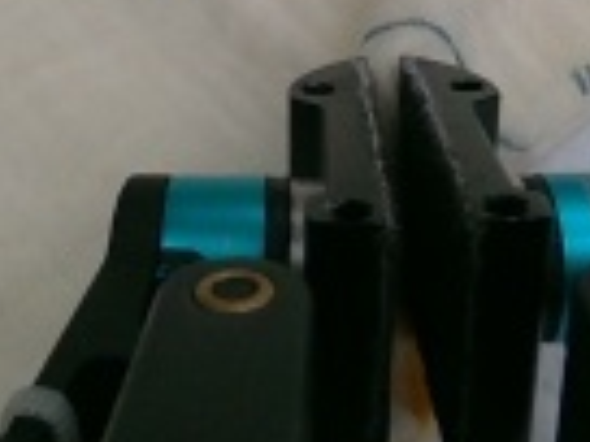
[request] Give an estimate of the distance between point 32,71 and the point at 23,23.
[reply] Roughly 0.3 inches.
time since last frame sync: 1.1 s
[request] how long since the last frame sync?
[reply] 1.1 s
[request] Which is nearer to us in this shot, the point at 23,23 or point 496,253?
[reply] Point 496,253, I think.
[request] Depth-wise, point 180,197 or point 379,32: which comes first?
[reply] point 180,197
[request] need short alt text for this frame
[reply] Black gripper jaws with bright blue cylindrical parts on either side, over a pale, blurry surface.
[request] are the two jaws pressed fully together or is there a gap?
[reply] slight gap between them
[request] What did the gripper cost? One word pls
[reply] Unknown
